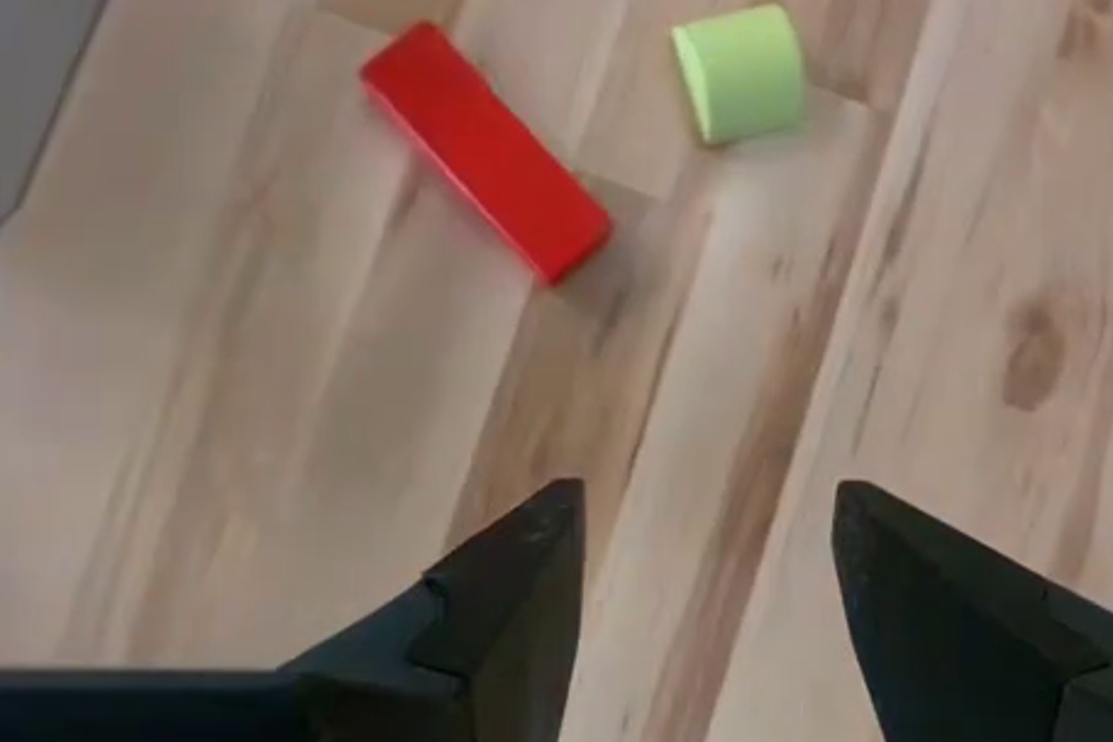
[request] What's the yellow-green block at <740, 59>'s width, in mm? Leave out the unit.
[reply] 32
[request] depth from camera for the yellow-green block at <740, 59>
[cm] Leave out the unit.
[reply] 21.7
